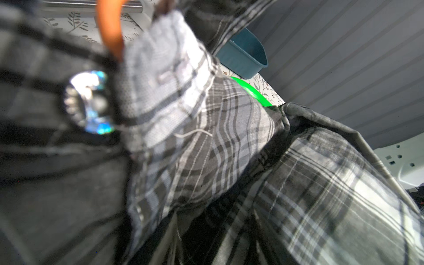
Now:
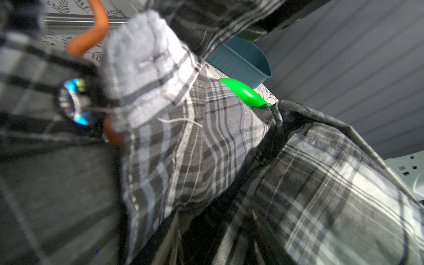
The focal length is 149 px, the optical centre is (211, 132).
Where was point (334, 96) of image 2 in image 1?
[331, 88]
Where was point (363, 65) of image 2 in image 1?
[361, 56]
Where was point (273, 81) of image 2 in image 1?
[271, 71]
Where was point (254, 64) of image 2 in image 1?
[251, 53]
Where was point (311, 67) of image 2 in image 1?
[309, 57]
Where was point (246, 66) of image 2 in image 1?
[241, 55]
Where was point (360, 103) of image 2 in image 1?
[357, 94]
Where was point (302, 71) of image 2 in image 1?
[300, 61]
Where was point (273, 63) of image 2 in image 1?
[271, 53]
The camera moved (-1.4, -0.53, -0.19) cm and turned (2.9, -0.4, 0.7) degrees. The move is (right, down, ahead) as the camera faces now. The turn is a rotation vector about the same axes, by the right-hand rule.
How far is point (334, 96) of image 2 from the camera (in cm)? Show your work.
Match in image 1: (331, 88)
Lens distortion: small
Without the rotation = (331, 88) rotated by (-2.9, 0.4, -0.7) degrees = (331, 94)
Shift in x = 331 - 334 = -3 px, too small to triangulate
Estimated depth: about 51.5 cm
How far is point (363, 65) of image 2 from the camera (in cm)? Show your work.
Match in image 1: (361, 56)
Lens distortion: small
Without the rotation = (361, 56) rotated by (-2.9, 0.4, -0.7) degrees = (359, 63)
Shift in x = 359 - 363 = -4 px, too small to triangulate
Estimated depth: about 44.6 cm
